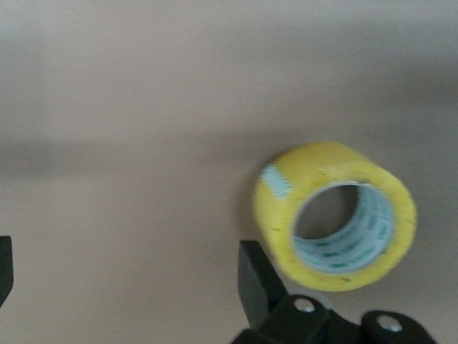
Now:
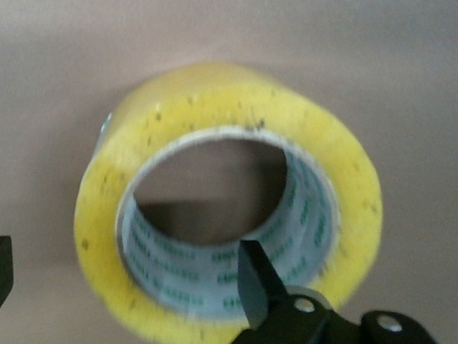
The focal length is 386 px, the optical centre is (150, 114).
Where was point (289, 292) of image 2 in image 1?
on the gripper
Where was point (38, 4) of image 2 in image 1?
[245, 107]
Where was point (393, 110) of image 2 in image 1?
[417, 172]
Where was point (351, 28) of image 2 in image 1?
[399, 130]
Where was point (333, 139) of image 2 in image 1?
[398, 189]
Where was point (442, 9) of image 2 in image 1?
[445, 124]
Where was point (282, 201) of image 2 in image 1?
[355, 216]
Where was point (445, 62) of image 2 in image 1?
[445, 150]
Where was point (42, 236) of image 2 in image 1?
[221, 227]
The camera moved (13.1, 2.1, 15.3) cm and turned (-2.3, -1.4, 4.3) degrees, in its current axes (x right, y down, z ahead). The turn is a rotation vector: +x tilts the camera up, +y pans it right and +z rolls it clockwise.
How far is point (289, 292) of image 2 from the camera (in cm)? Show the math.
In image 1: it moves with the camera, so can't triangulate
Depth by eye ~ 11.5 cm
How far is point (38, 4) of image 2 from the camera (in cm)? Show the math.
In image 1: (245, 107)
Lens distortion: small
Without the rotation = (245, 107) rotated by (2.3, 1.4, -4.3) degrees = (254, 84)
Shift in x = 254 - 38 = 216 px
Pixels from centre = 254 - 150 = 104 px
Depth = (focal length * move right - pixels from centre * move ahead) / shift = (386 * 13.1 - 104 * 15.3) / 216 = (5056.6 - 1591.2) / 216 = 3465.4 / 216 = 16.0 cm
